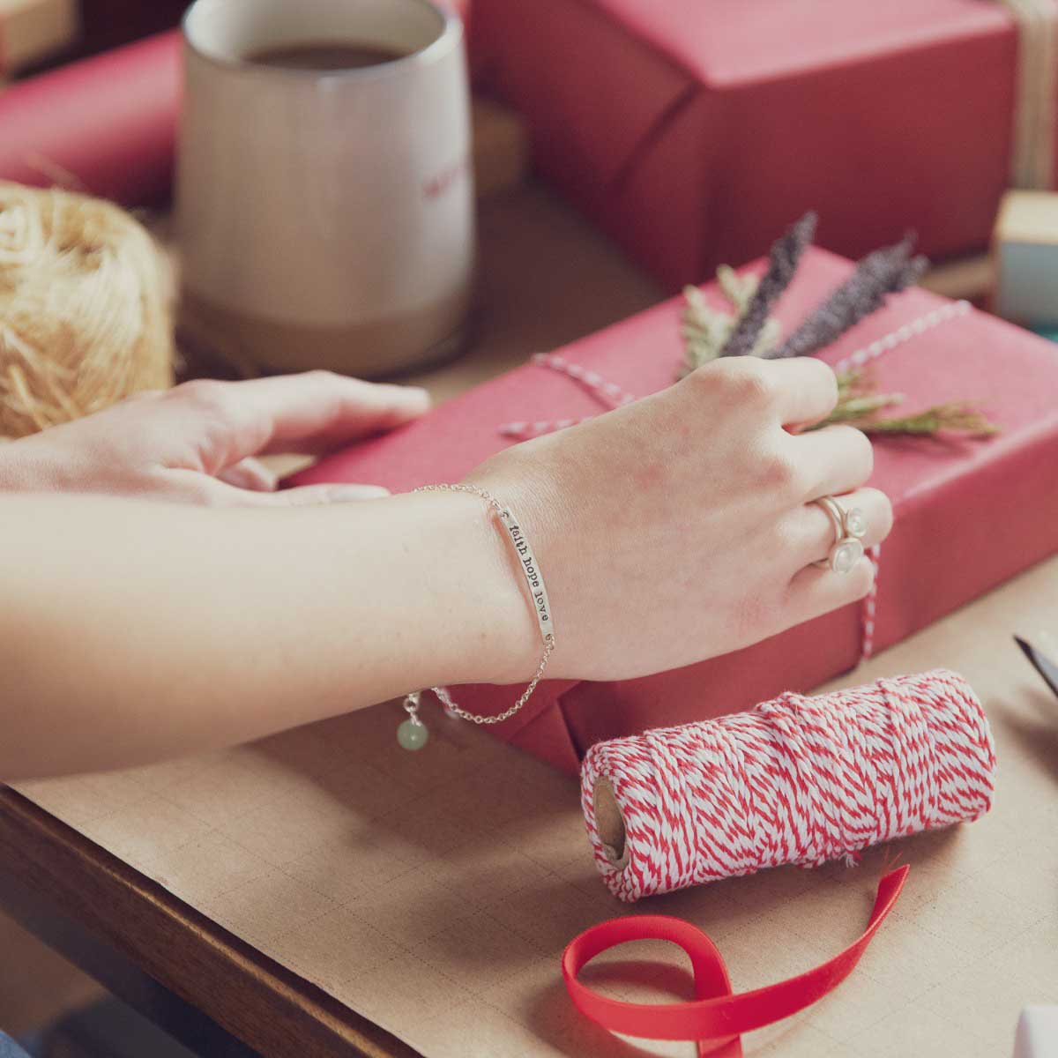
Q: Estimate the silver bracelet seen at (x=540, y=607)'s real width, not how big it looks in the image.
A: 65 mm
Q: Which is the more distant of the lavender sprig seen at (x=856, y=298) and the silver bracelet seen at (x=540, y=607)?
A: the lavender sprig
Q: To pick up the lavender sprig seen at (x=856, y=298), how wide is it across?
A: 12 mm
